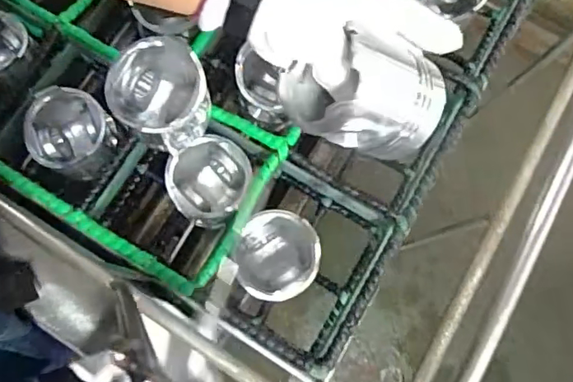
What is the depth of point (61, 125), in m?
0.514
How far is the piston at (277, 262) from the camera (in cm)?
51.2
